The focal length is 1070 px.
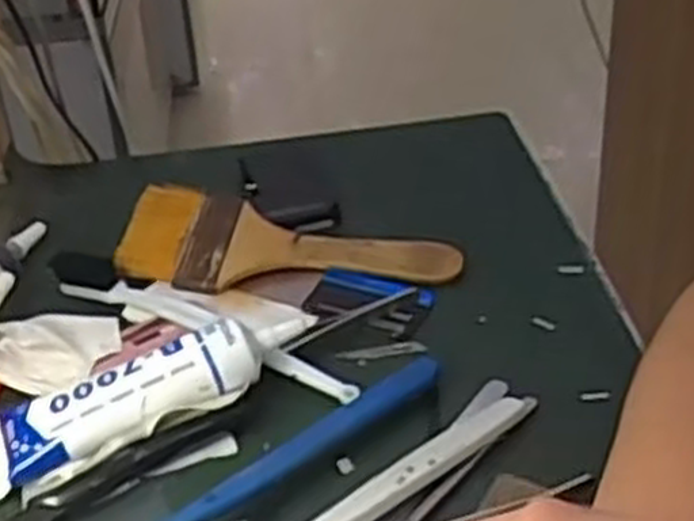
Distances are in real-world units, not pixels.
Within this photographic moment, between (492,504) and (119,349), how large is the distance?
0.591ft

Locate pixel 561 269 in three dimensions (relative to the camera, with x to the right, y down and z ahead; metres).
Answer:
(0.100, 0.004, 0.506)

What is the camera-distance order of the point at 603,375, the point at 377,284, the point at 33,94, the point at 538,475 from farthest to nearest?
the point at 33,94 > the point at 377,284 > the point at 603,375 > the point at 538,475

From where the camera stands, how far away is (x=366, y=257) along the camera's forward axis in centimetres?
51.3

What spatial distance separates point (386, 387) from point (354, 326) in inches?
1.89

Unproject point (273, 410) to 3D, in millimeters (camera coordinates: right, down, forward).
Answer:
(-31, 62, 441)

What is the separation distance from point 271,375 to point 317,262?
0.273 feet

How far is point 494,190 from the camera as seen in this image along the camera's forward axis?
0.569 meters

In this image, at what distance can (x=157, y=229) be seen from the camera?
529 millimetres

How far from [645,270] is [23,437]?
837 millimetres

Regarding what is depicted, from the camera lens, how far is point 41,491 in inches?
15.83

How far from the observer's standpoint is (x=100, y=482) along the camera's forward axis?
407 millimetres

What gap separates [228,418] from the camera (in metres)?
0.424

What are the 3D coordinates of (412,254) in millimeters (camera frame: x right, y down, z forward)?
(31, -3, 512)

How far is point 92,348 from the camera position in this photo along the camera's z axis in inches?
18.48

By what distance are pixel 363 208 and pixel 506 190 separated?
7.6cm

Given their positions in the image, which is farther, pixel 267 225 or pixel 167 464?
pixel 267 225

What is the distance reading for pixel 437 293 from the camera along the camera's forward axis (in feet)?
1.613

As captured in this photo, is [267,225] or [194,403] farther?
[267,225]

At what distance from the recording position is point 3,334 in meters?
0.449

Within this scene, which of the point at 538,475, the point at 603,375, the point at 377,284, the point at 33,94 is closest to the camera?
the point at 538,475

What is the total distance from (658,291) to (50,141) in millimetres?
719

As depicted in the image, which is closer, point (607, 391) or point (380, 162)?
point (607, 391)
